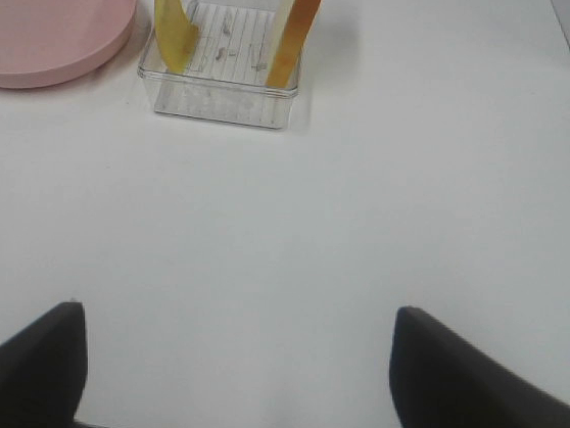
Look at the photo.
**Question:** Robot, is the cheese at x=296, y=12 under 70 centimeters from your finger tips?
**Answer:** yes

